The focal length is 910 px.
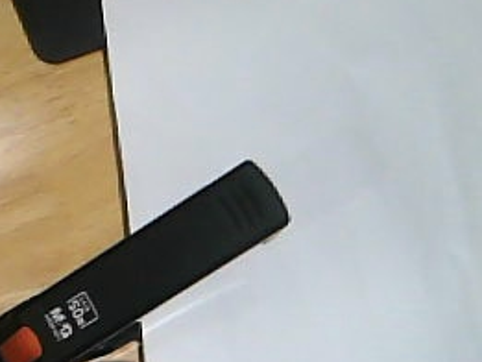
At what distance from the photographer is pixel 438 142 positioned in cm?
49.5

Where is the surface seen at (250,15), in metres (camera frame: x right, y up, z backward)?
(0.004, 0.086, -0.490)

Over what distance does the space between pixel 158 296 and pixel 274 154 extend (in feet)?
0.394

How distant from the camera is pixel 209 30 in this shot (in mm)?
481

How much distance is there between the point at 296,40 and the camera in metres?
0.492

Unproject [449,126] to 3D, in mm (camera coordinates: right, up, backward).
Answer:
(104, 28, -500)

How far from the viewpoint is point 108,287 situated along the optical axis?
1.245 ft

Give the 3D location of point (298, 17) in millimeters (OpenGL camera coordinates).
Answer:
(29, 85, -497)

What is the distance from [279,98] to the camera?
18.86 inches

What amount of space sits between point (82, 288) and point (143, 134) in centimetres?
10.3

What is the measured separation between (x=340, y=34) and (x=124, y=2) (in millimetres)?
114

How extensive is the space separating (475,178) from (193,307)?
0.533ft

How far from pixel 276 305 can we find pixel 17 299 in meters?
0.122

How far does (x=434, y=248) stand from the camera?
0.475 m

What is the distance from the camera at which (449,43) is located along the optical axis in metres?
0.515

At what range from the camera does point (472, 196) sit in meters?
0.490

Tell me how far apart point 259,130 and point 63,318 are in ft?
0.489

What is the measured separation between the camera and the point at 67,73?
0.463 m
